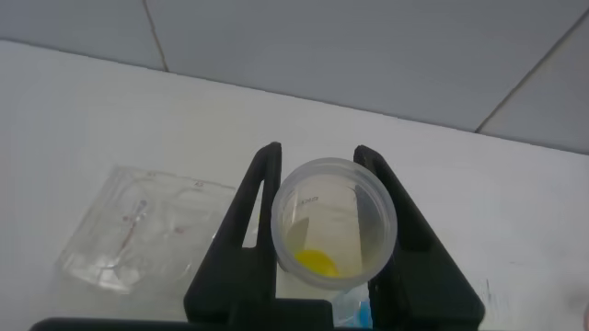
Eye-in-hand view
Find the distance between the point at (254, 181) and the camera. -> 4.0 inches.
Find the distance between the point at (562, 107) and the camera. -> 12.4 inches.
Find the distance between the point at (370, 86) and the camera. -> 13.4 inches.
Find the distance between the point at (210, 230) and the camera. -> 8.1 inches.
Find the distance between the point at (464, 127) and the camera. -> 14.3 inches.
